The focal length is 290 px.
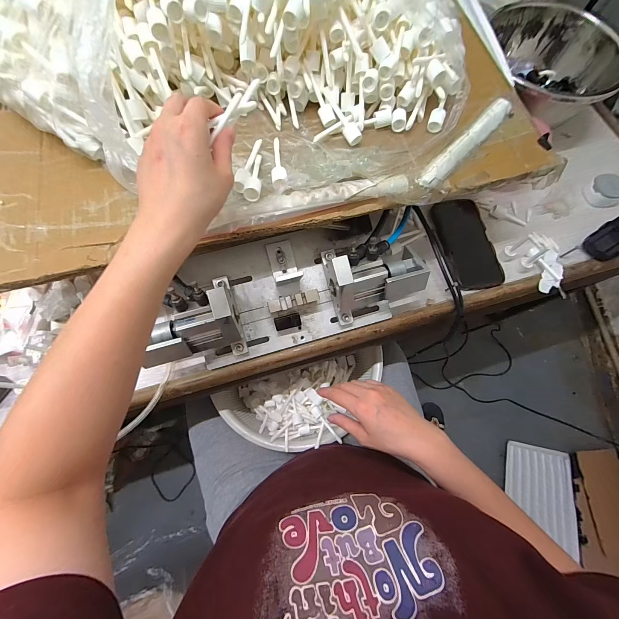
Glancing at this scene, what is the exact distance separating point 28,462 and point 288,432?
426 mm

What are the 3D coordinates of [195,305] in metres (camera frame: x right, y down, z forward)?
(-0.139, -0.004, 0.349)

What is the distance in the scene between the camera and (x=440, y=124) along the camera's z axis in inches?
14.56

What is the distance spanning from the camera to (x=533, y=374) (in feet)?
3.851

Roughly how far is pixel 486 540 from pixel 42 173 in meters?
0.603

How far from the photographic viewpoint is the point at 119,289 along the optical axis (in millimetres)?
201

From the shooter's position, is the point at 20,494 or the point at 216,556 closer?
the point at 20,494

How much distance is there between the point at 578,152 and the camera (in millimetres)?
577

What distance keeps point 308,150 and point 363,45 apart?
13.6 centimetres

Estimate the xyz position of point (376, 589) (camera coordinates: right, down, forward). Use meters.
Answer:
(0.046, 0.194, 0.198)

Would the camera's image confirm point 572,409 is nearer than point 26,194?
No

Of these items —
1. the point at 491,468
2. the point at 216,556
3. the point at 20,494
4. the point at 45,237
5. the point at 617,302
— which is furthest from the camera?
the point at 617,302

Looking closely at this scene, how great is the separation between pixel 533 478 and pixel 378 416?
1136mm

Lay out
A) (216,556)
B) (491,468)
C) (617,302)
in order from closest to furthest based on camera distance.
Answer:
(216,556)
(491,468)
(617,302)

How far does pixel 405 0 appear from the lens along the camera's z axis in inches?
13.11

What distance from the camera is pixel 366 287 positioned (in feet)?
1.234

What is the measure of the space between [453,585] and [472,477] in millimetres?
156

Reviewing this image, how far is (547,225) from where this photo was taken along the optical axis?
51.7cm

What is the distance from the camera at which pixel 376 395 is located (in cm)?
35.4

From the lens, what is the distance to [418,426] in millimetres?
333

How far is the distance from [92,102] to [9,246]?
0.659ft

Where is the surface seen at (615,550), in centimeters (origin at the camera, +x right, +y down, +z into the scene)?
(103.0, 80.9, 96.2)

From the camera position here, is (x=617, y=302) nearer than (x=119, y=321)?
No
